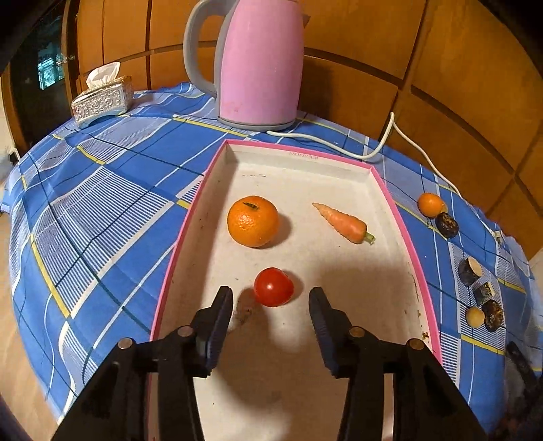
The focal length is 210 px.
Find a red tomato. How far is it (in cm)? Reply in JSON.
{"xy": [273, 287], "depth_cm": 12.7}
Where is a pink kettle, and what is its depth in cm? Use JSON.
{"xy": [259, 64], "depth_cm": 22.2}
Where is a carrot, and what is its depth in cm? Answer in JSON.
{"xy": [342, 222], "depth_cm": 18.3}
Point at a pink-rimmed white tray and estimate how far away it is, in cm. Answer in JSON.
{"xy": [176, 251], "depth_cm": 12.5}
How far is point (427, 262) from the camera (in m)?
0.197
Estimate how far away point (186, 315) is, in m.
0.124
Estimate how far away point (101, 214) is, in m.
0.172
